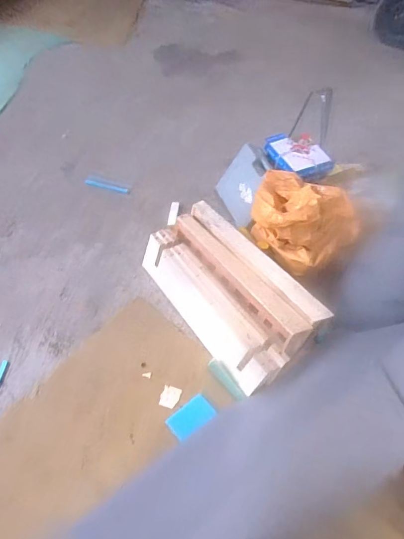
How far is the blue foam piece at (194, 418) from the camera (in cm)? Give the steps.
Opposite edges: (171, 433), (209, 402)
True size ≈ 18.4 cm
Size in pixels = √((209 − 171)² + (433 − 402)²) = 49 px
Focal length ≈ 380 px
Distance = focal length × true size / size in pixels = 380 × 18.4 / 49 = 142.7 cm
